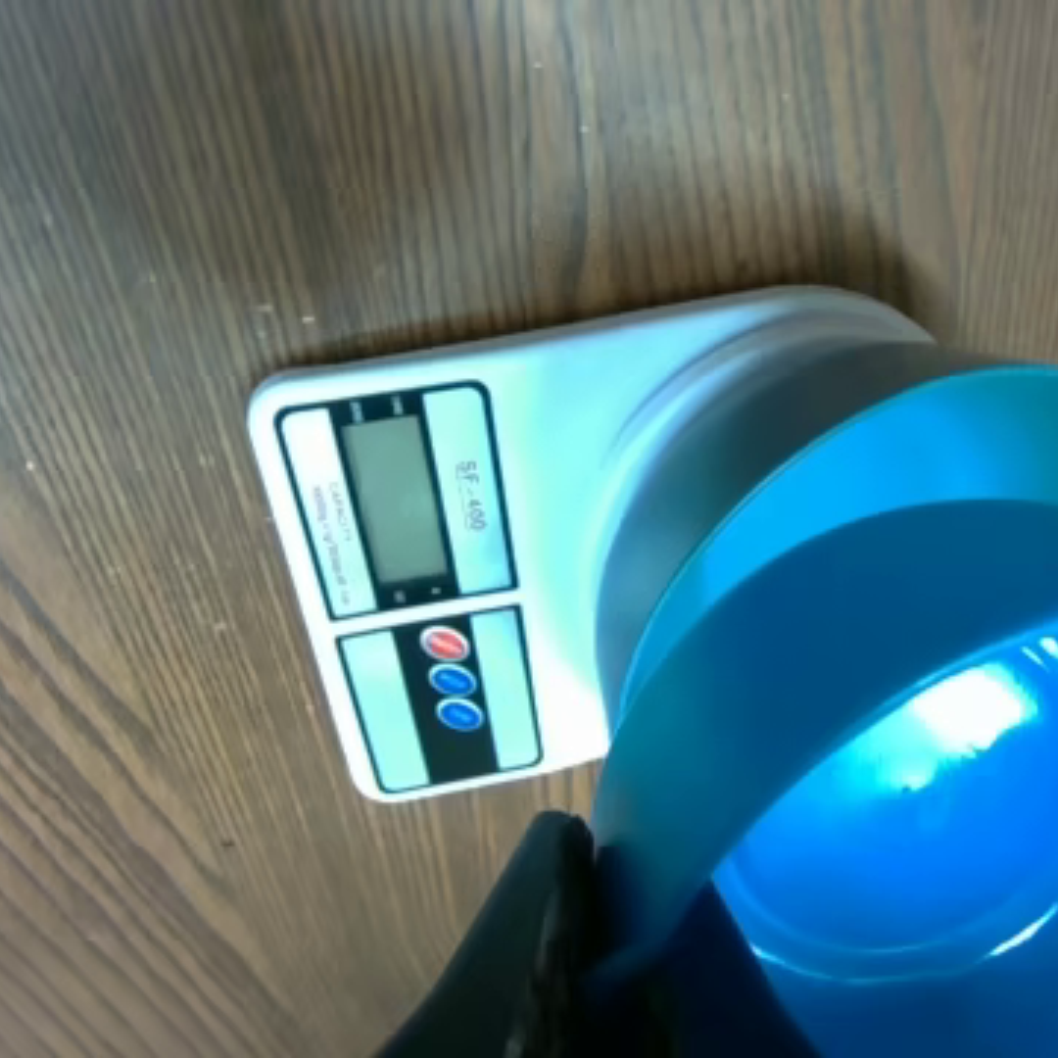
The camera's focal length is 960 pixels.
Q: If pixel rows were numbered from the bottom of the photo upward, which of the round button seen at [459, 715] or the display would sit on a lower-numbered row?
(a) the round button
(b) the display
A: a
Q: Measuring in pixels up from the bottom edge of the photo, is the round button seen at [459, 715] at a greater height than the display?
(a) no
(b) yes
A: a
